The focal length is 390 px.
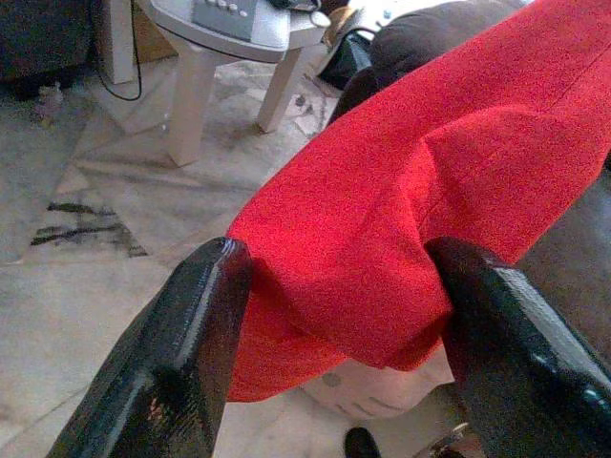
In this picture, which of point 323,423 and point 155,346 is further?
point 323,423

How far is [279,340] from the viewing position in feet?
0.369

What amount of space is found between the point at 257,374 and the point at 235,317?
4.8cm

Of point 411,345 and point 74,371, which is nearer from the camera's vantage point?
point 411,345

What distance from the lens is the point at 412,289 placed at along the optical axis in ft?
0.256

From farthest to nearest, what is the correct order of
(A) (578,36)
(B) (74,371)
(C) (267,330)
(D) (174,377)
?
(B) (74,371)
(A) (578,36)
(C) (267,330)
(D) (174,377)

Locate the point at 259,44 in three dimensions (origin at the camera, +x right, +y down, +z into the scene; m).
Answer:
(-0.078, -0.296, 0.609)

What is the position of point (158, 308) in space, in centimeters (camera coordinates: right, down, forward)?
(-2.6, 1.4, 6.8)

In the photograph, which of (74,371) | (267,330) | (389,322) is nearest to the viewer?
(389,322)

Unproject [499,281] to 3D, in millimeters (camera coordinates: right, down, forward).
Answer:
(35, 9, 70)

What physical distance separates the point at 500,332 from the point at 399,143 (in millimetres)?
72

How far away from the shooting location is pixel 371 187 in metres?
0.115

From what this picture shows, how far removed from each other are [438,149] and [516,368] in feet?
0.211

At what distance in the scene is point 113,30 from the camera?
759 millimetres

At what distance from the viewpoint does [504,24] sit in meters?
0.149

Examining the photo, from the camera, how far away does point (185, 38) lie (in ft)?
1.911

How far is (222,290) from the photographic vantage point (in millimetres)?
73

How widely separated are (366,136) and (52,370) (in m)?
0.698

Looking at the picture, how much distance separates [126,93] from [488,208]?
971 mm

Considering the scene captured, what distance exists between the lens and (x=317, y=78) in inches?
48.68

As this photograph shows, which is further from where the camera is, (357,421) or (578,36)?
(357,421)

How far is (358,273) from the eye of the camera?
0.082 m

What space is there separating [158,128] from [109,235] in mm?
286
